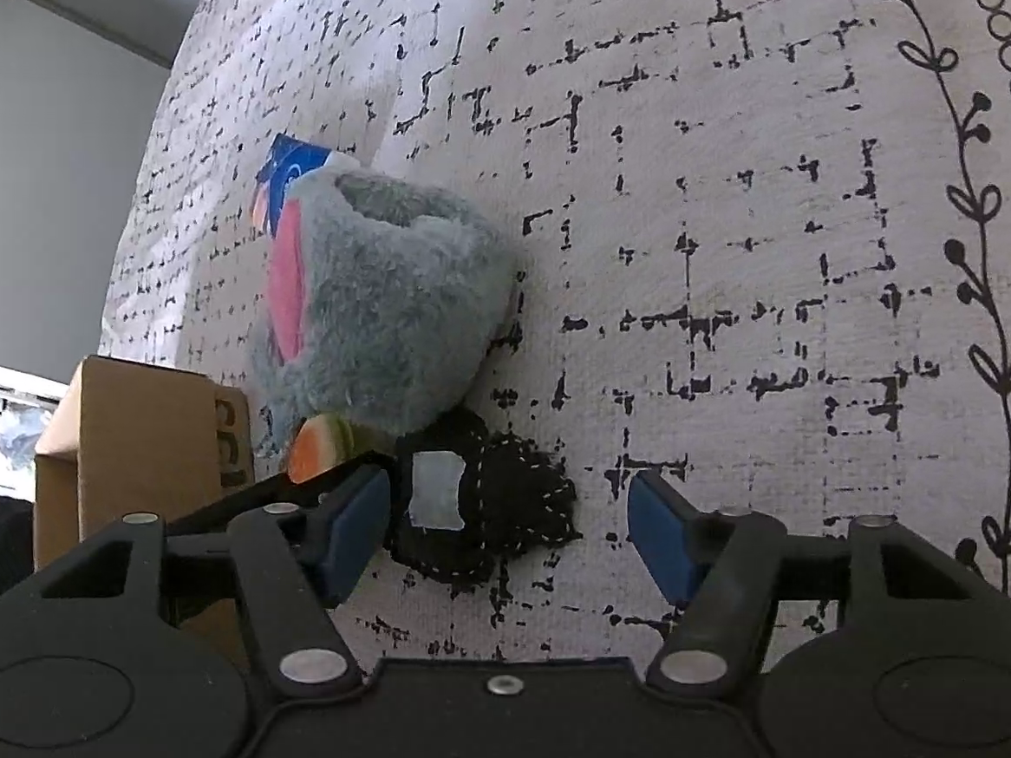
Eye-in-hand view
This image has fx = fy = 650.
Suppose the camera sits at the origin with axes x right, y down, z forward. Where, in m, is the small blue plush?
(-0.032, -0.007, 0.174)
